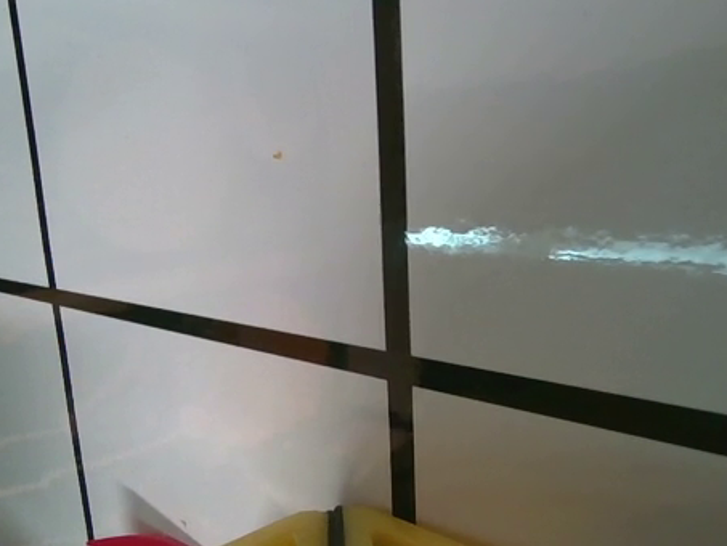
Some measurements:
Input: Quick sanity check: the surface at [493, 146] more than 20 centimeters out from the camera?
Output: no
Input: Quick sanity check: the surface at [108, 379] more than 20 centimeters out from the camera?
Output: no
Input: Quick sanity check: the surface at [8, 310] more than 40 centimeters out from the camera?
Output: no
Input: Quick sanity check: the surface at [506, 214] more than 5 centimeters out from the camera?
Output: yes
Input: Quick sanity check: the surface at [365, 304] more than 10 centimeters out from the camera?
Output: no
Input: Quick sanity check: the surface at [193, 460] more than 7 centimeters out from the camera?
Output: yes
